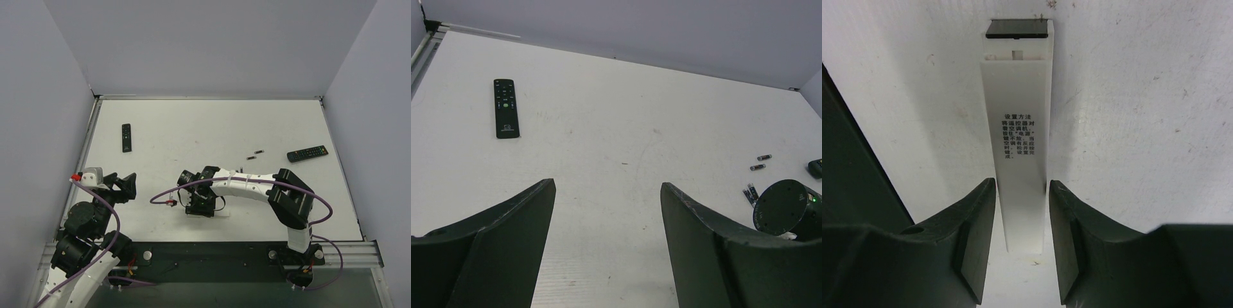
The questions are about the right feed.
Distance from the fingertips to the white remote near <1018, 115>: 0.052 metres.
